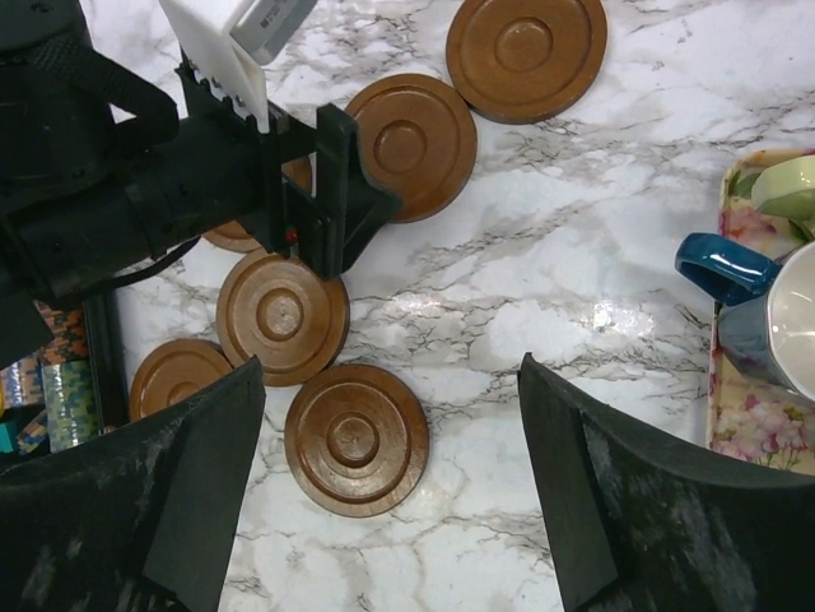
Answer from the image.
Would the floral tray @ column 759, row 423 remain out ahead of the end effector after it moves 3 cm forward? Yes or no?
yes
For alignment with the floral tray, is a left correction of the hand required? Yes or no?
no
